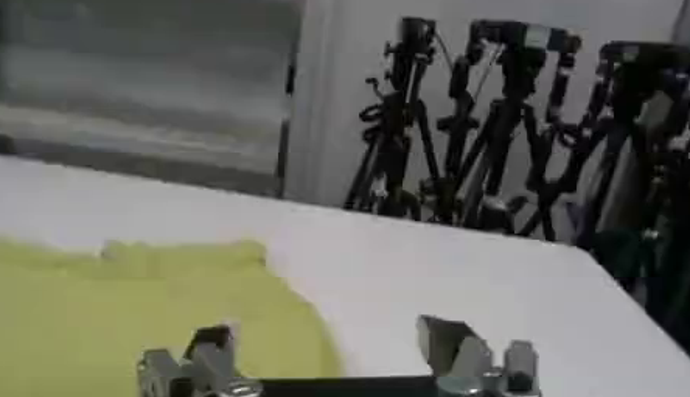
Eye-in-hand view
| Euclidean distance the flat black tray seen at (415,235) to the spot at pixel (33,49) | not in frame |
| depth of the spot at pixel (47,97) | 1.5 metres |
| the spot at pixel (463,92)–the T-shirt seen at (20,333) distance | 1.1 metres |
